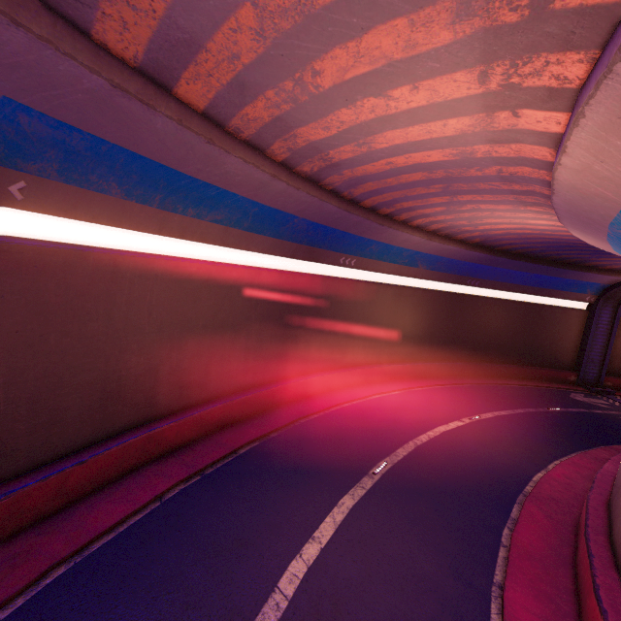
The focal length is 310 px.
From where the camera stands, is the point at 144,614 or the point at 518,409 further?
the point at 518,409

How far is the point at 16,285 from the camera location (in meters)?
7.74

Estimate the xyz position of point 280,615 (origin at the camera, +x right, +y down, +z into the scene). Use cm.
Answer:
(-69, 711, 723)

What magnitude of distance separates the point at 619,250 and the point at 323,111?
12.0 metres

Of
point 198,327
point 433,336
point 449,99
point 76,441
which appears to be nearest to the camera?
point 449,99

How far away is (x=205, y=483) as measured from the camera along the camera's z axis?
1112cm

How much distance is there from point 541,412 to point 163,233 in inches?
1065

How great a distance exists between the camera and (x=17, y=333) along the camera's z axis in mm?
7938

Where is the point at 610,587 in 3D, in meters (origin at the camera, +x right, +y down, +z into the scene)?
(7.26, 6.70, 7.51)

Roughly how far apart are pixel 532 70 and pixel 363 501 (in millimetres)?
12690

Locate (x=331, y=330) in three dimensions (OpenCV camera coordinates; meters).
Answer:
(1.40, 1.34, 20.88)

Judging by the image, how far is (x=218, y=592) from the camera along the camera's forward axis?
24.8ft

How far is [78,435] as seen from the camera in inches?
383

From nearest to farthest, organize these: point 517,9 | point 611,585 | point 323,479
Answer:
point 517,9 → point 611,585 → point 323,479

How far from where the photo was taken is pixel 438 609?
25.7ft

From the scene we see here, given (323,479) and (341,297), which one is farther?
(341,297)

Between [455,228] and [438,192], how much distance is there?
24.3ft

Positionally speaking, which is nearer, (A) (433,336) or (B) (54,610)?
(B) (54,610)

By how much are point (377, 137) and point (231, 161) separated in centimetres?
443

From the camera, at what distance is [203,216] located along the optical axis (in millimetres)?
11531

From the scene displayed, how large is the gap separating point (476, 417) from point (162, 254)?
67.2 feet

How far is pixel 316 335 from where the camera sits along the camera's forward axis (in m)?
20.0

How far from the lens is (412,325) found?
26219 millimetres
